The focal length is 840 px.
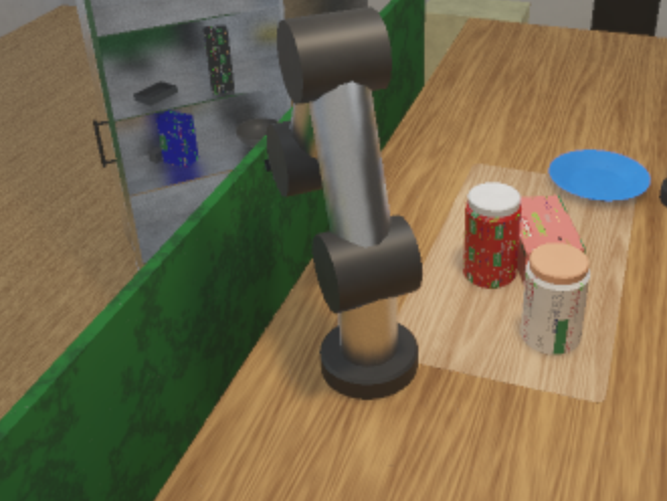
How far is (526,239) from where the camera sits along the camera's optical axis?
128.2cm

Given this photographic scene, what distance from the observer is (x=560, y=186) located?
1.477 meters

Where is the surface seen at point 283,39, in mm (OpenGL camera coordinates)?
(-58, 248, -979)

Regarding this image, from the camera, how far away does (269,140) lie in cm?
115.3

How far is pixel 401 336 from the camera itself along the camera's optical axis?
3.814ft

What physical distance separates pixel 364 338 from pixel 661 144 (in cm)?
89.1

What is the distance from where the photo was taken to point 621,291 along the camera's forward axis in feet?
4.156

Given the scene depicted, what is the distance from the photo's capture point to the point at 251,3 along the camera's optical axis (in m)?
2.569

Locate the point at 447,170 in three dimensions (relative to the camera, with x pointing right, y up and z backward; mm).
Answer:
(218, 153, -1588)

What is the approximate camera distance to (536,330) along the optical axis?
3.761 ft

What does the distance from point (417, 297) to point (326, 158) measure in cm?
36.1

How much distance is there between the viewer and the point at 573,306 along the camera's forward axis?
110.9 centimetres

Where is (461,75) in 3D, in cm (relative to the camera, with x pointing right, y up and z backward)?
(30.3, 41.4, -194.4)

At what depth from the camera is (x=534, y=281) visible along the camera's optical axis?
1109 millimetres
